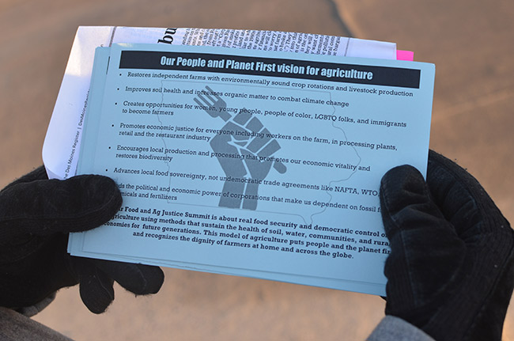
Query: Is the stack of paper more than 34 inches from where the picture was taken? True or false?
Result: False
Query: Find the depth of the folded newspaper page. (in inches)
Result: 16.4 inches
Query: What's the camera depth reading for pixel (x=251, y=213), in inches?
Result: 14.6 inches
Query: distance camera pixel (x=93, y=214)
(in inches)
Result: 14.4 inches
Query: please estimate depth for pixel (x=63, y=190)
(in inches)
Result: 14.6 inches
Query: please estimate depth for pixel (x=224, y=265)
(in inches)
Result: 14.6 inches
